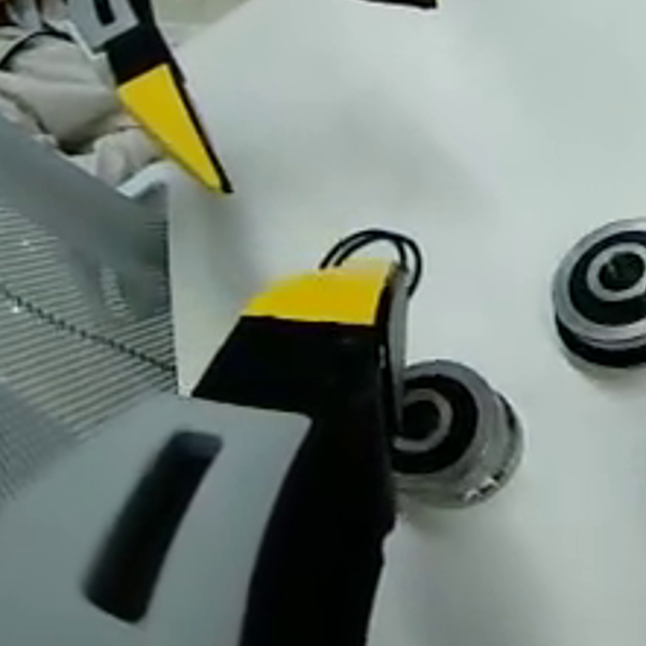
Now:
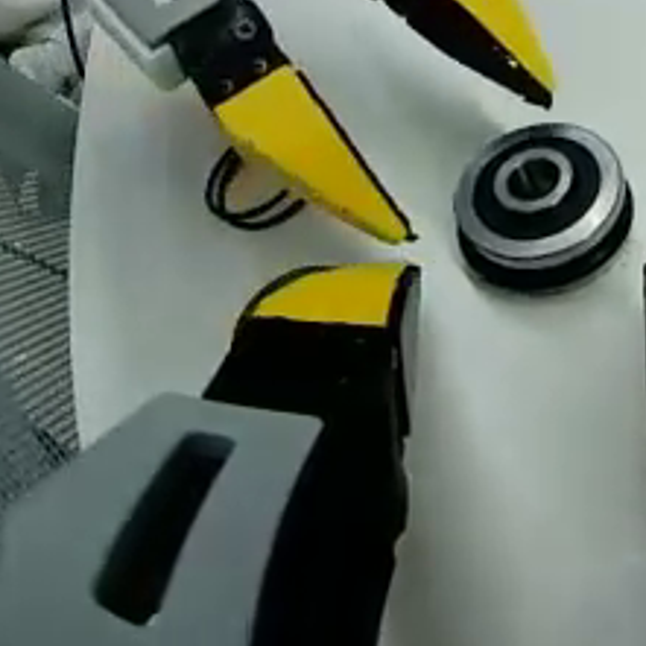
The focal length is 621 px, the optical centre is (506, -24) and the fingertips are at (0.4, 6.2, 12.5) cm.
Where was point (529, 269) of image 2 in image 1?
[621, 349]
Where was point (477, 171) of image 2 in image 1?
[571, 265]
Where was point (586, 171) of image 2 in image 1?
out of view
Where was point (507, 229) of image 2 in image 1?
[600, 316]
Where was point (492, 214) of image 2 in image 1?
[586, 304]
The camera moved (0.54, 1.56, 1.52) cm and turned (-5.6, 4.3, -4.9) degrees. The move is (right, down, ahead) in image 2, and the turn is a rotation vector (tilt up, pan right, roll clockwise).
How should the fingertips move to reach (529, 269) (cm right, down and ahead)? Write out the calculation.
In image 1: (621, 349)
Lens distortion: too large to triangulate
Depth ≈ 12.8 cm
Right of the camera ≈ 0.5 cm
Down from the camera ≈ 6.6 cm
Offset = (right, down, depth) − fingertips = (0.5, 6.6, 12.8) − (0.4, 6.2, 12.5) = (0.1, 0.4, 0.3) cm
Between the fingers? yes
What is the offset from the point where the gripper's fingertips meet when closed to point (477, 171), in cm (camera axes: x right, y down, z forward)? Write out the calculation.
In image 1: (571, 265)
Lens distortion: too large to triangulate
Depth ≈ 15.0 cm
Right of the camera ≈ -0.7 cm
Down from the camera ≈ 4.9 cm
Offset = (right, down, depth) − fingertips = (-0.7, 4.9, 15.0) − (0.4, 6.2, 12.5) = (-1.1, -1.3, 2.5) cm
Between the fingers? no
